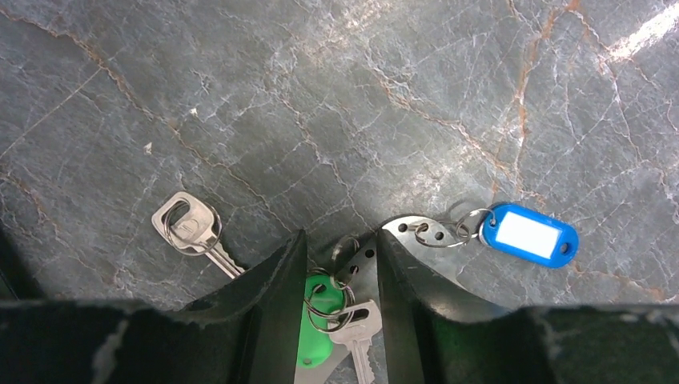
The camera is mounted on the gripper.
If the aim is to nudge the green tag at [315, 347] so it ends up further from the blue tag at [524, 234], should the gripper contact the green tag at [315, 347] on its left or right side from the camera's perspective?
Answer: right
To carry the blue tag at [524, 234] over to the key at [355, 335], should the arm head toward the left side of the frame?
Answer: yes
